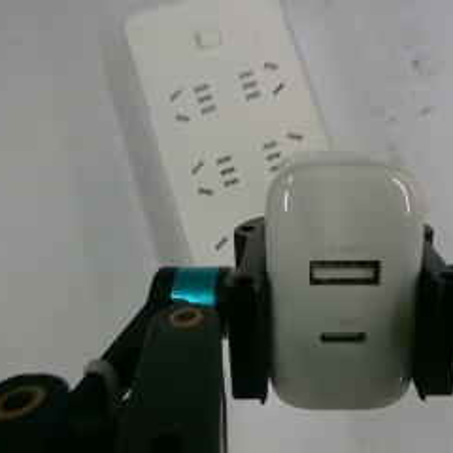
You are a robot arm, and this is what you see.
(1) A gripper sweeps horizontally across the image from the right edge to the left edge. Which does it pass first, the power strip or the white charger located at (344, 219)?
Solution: The white charger
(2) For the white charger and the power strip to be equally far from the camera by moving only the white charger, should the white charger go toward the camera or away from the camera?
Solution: Away from the camera
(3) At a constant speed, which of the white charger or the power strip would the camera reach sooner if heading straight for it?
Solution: The white charger
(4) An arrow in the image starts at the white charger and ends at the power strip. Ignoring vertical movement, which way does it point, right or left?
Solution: Left
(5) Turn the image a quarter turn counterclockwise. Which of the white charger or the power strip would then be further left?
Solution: The power strip
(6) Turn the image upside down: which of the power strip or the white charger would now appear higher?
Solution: The white charger
